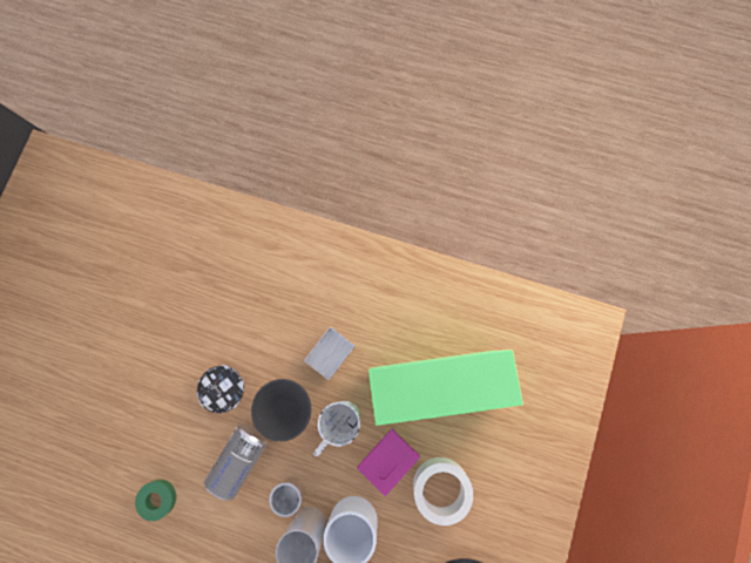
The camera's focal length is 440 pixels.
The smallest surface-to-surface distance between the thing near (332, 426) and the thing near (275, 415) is 23 mm.
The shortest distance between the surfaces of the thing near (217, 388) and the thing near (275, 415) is 48 mm.
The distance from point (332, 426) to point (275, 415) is 115 mm.
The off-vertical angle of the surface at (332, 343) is 90 deg.
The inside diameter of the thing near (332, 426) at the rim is 70 mm.
